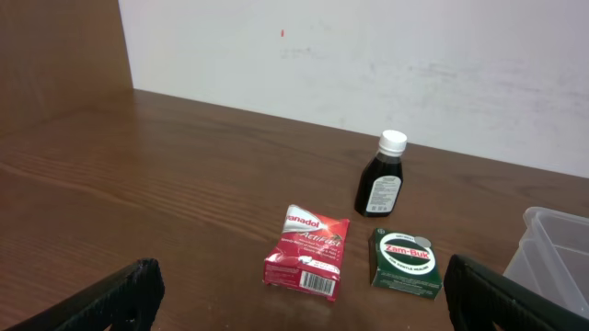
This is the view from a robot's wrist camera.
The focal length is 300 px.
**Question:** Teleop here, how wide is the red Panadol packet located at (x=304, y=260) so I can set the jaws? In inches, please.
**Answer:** Around 2.4 inches across.

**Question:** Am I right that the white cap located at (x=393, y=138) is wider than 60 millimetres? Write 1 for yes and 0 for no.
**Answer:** 0

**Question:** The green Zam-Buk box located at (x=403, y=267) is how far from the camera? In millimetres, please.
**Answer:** I'd estimate 286 millimetres.

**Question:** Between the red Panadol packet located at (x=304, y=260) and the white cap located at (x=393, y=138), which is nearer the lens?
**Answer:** That would be the red Panadol packet.

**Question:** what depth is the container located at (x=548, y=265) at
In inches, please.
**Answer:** About 8.2 inches.

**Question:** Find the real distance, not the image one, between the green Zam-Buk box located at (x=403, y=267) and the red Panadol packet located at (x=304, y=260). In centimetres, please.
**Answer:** roughly 9.9 centimetres

